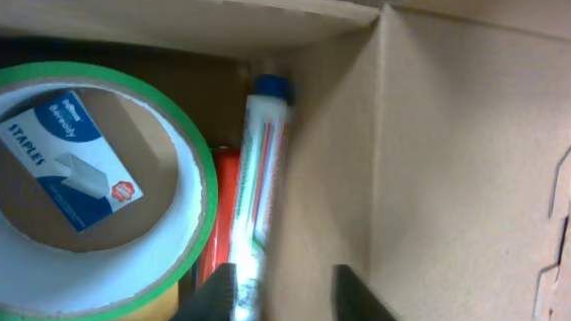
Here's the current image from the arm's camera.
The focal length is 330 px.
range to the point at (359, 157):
102 millimeters.
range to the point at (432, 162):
108 millimeters.
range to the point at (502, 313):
148 millimeters.
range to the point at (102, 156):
136 millimeters.
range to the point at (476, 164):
120 millimeters.
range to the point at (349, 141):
105 millimeters.
